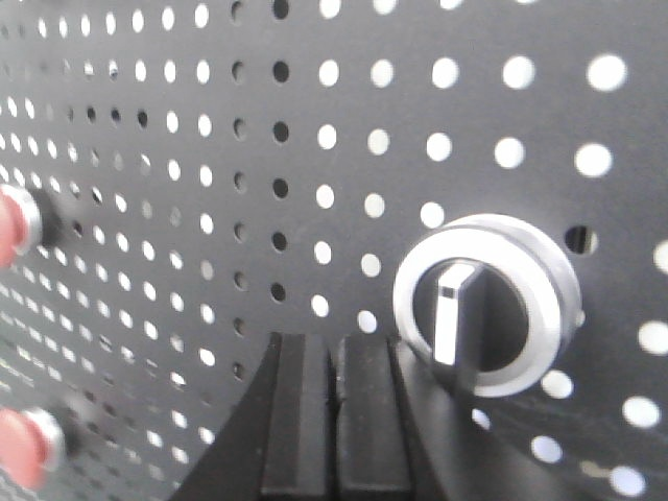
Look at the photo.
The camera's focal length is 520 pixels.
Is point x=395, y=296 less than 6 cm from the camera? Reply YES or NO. NO.
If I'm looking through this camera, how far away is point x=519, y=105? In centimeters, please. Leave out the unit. 11.6
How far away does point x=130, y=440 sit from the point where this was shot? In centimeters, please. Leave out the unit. 22.1
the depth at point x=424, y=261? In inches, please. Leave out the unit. 4.8
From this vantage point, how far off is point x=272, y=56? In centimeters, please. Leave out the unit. 14.7
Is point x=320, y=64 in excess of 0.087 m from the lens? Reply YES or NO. YES.
